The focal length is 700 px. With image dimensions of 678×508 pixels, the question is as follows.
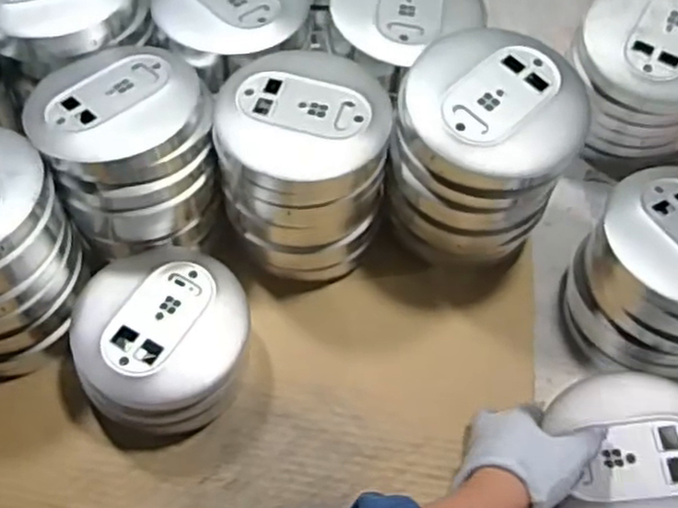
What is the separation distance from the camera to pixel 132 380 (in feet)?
1.67

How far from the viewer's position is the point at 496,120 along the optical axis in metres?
0.52

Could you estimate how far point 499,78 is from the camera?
529 mm

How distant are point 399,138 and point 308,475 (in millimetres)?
271

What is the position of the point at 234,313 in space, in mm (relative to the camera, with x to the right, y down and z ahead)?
(-82, 47, 547)

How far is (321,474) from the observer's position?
0.54 metres

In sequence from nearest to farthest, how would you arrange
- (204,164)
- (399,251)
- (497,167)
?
1. (497,167)
2. (204,164)
3. (399,251)

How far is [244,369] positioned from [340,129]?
0.703ft

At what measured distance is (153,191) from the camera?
55.4 cm

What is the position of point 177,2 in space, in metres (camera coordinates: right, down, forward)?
(-0.138, -0.215, 0.592)

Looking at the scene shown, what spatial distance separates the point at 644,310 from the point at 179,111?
39.0 cm

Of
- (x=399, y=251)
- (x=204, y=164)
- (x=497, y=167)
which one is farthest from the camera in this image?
(x=399, y=251)

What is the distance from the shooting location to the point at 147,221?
22.77 inches

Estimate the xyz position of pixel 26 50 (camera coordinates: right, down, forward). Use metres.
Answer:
(-0.264, -0.173, 0.580)

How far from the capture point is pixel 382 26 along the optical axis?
1.952 feet

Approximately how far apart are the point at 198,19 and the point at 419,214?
9.78 inches

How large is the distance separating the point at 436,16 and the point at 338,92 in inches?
5.08

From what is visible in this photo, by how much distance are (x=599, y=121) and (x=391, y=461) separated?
1.231 ft

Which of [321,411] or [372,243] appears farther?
[372,243]

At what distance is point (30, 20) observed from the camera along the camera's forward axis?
1.871ft

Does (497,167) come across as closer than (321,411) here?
Yes

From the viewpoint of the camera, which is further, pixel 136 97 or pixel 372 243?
pixel 372 243

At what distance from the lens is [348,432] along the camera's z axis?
1.855 ft
